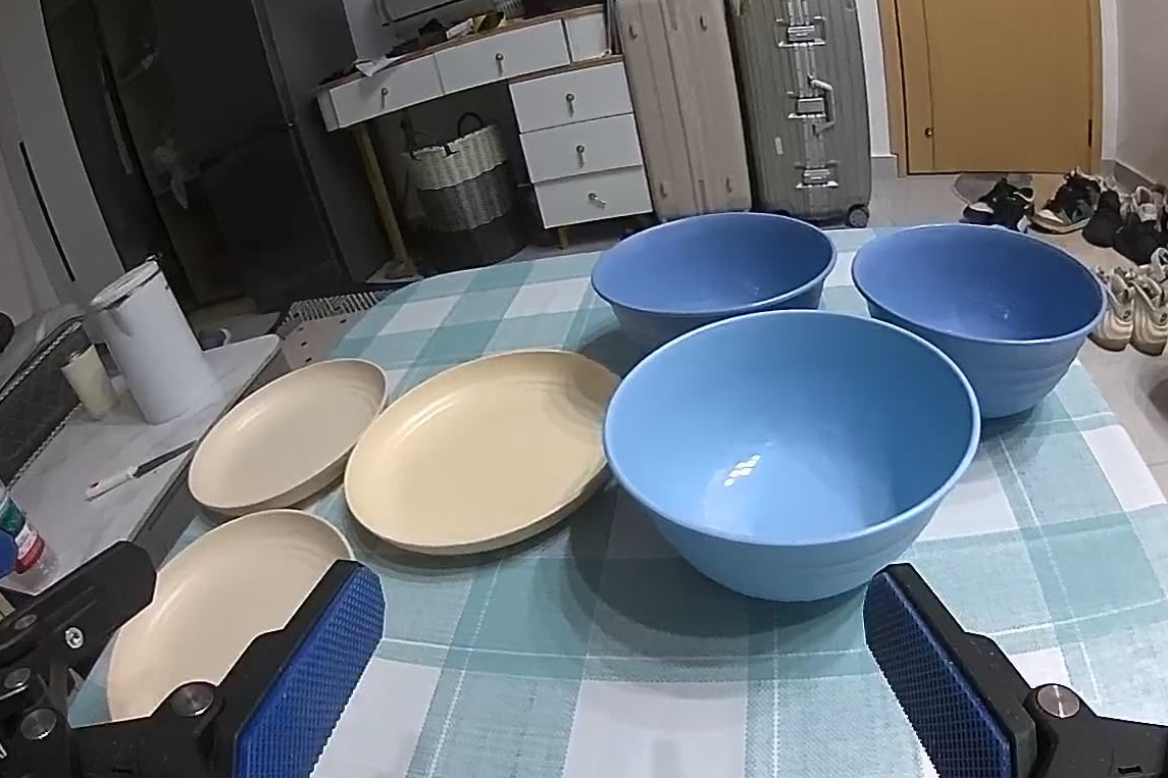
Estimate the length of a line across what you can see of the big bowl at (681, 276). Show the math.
Real size ≈ 16.2 cm
Opposite edges: (605, 300), (830, 241)
Size in the image = √((830 - 605)² + (300 - 241)²) = 233 px
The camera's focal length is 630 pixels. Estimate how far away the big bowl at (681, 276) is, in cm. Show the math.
Distance from the camera = focal length · real size / size in the image = 630 · 16.2 / 233 = 43.8 cm
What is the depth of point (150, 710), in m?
0.257
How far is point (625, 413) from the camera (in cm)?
29.2
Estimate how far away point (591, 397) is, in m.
0.435
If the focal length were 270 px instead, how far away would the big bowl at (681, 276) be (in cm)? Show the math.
Distance from the camera = focal length · real size / size in the image = 270 · 16.2 / 233 = 18.8 cm
